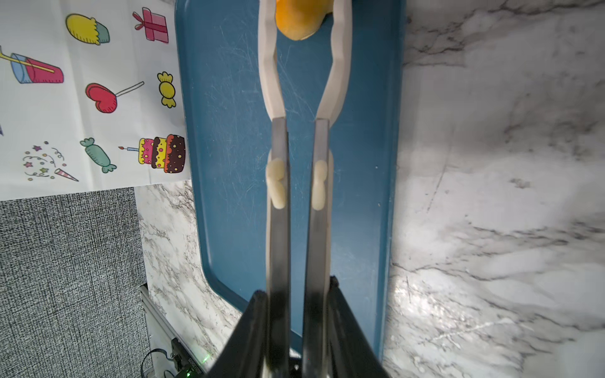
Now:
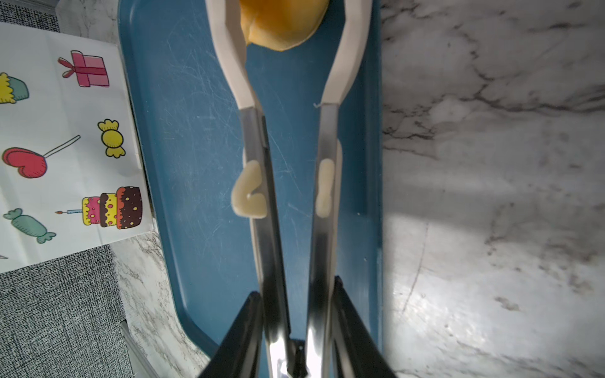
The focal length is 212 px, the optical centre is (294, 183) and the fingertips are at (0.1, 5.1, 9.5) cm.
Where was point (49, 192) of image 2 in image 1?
[116, 128]
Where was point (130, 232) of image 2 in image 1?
[173, 177]
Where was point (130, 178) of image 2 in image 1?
[178, 128]
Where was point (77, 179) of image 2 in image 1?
[138, 120]
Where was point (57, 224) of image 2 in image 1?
[118, 158]
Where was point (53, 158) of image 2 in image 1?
[122, 98]
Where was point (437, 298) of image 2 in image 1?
[459, 192]
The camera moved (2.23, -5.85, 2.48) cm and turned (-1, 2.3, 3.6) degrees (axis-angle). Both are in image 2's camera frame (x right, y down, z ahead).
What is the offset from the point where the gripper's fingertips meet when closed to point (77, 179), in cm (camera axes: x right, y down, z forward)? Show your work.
Match in image 1: (138, 120)
Lens distortion: small, but non-square pixels can throw off triangulation
Estimated depth: about 21.6 cm
Right of the camera = (x - centre x) * depth / focal length = (77 - 294) * 21.6 / 212 = -22.1 cm
Down from the camera = (y - centre y) * depth / focal length = (179 - 183) * 21.6 / 212 = -0.4 cm
Offset = (right, down, depth) - fingertips = (-22.1, -0.4, 21.6) - (0.1, 5.1, 9.5) = (-22.2, -5.5, 12.1) cm
Is that point where the fingertips would close? no
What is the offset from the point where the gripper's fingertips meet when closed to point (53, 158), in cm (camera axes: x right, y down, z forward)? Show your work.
Match in image 1: (122, 98)
Lens distortion: small, but non-square pixels can throw off triangulation
Estimated depth: about 20.1 cm
Right of the camera: about -22.9 cm
Down from the camera: about -2.2 cm
Offset = (right, down, depth) - fingertips = (-22.9, -2.2, 20.1) - (0.1, 5.1, 9.5) = (-23.0, -7.3, 10.6) cm
Is that point where the fingertips would close? no
